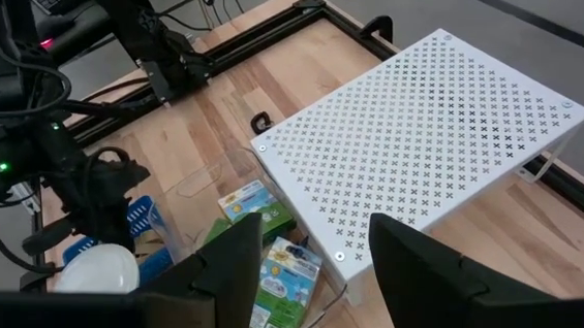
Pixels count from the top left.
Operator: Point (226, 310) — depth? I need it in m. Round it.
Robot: approximately 0.07 metres
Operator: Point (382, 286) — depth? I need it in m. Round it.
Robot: approximately 0.09 metres
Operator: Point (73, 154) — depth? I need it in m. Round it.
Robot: approximately 0.40 metres
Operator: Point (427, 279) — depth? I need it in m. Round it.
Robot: approximately 0.07 metres
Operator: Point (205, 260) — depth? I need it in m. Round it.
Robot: approximately 0.07 metres
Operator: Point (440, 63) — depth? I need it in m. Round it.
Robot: approximately 0.45 metres
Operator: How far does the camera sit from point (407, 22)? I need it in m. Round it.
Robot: approximately 2.13 metres
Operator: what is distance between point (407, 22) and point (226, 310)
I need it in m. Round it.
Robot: approximately 2.38 metres
